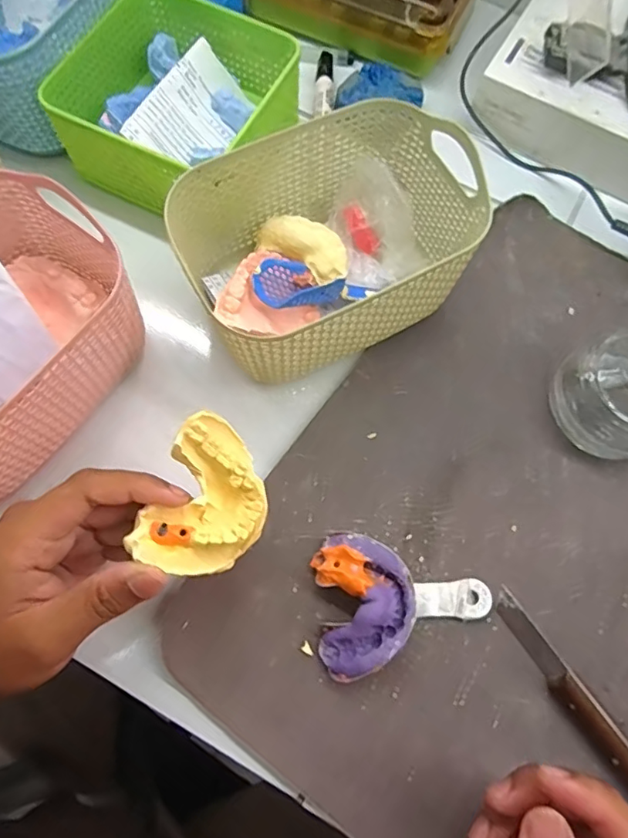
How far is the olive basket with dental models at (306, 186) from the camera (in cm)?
32.8
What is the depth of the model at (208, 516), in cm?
25.7
